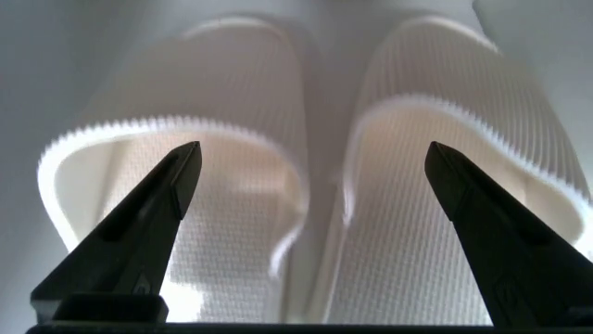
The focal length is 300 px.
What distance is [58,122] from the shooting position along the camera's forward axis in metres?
0.195

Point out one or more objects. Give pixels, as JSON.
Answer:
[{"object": "white slippers", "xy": [250, 110]}]
